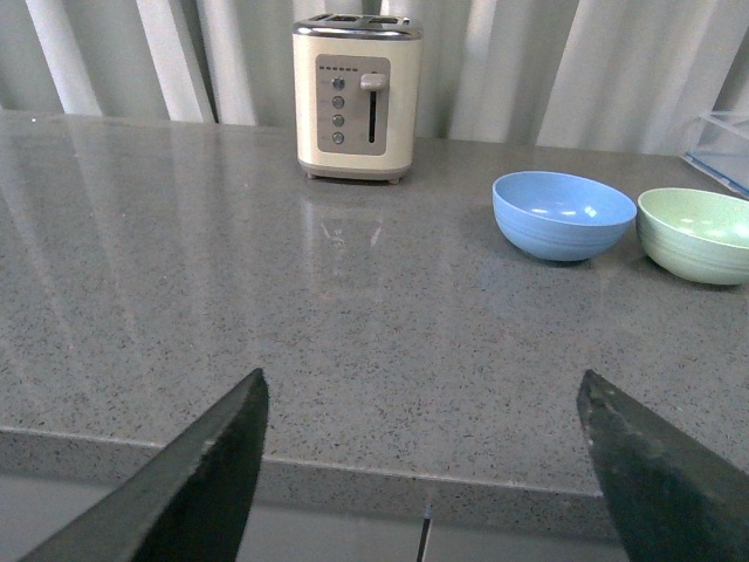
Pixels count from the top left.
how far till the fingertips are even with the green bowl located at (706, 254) Around 274 millimetres.
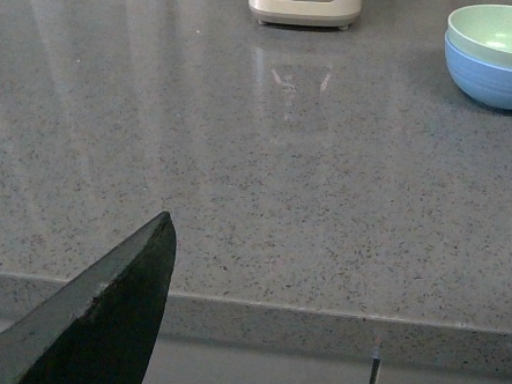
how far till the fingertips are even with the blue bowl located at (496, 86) Around 302 millimetres.
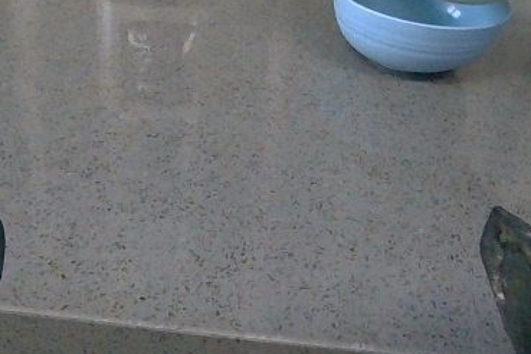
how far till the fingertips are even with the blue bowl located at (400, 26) Around 298 millimetres.
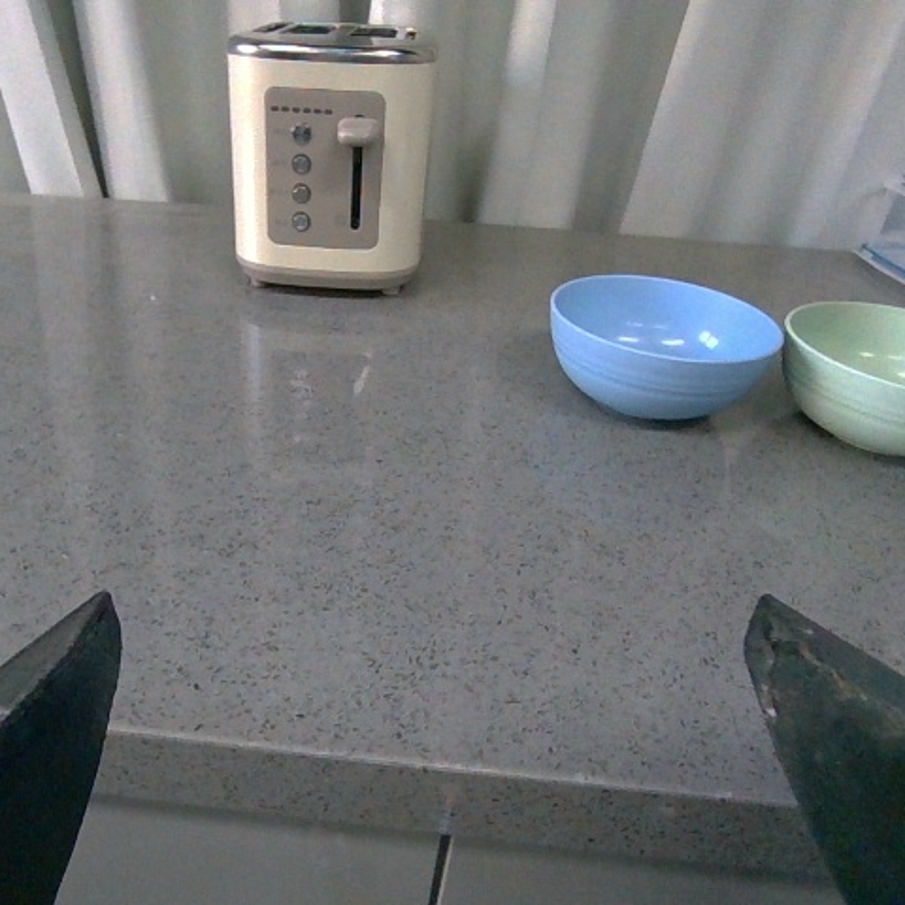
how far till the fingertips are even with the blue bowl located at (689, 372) Around 290 millimetres.
